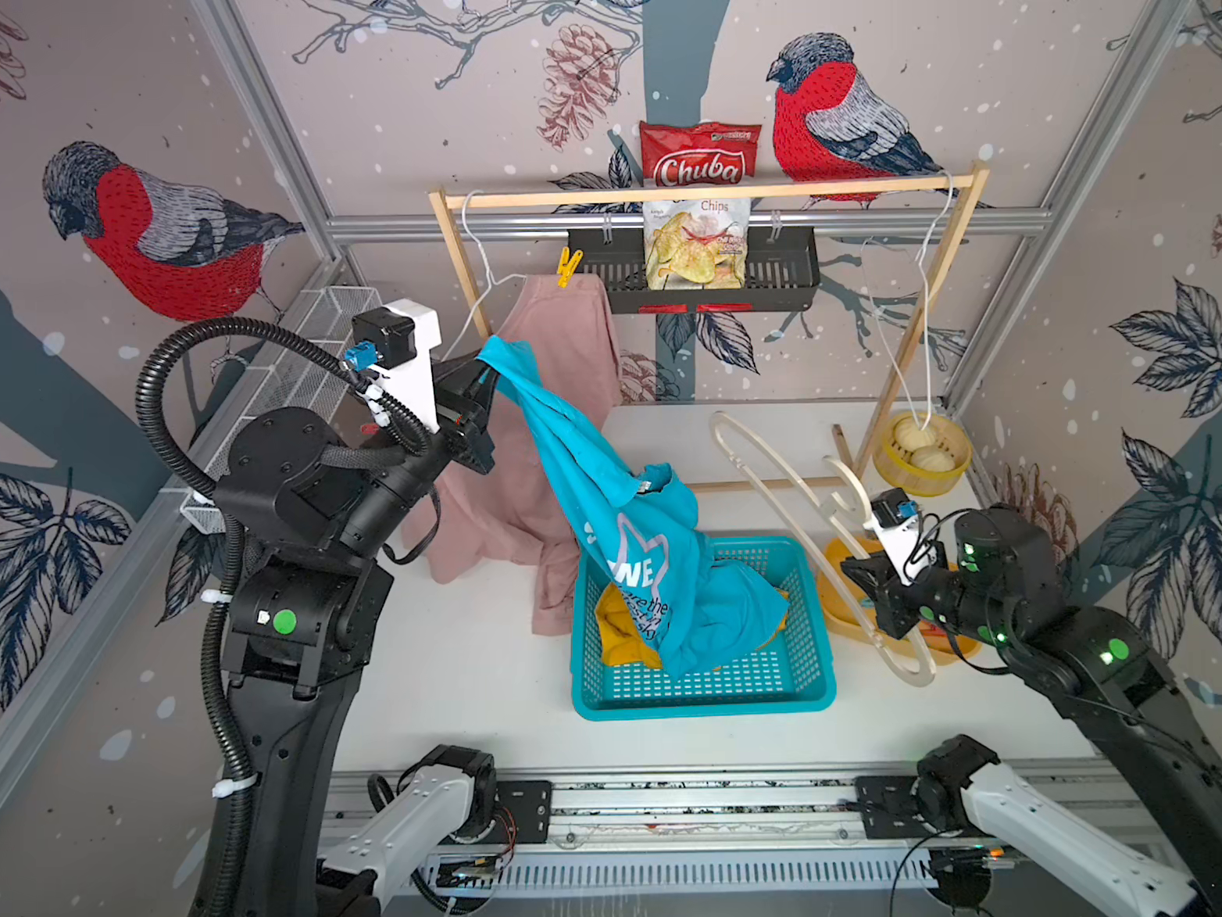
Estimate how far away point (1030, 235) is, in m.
0.97
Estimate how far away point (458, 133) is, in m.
0.87
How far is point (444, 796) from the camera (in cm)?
59.7
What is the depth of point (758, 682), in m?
0.86
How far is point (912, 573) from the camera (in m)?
0.58
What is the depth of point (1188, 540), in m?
0.74
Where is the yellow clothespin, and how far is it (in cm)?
(568, 263), 78.2 cm
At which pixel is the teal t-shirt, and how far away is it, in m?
(646, 542), 0.698 m
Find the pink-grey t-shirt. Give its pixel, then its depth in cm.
(519, 517), 91.1 cm
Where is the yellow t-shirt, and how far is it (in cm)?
(624, 642), 85.7 cm
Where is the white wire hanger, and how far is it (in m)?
(868, 241), 1.021 m
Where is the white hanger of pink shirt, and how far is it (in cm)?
(465, 197), 61.0 cm
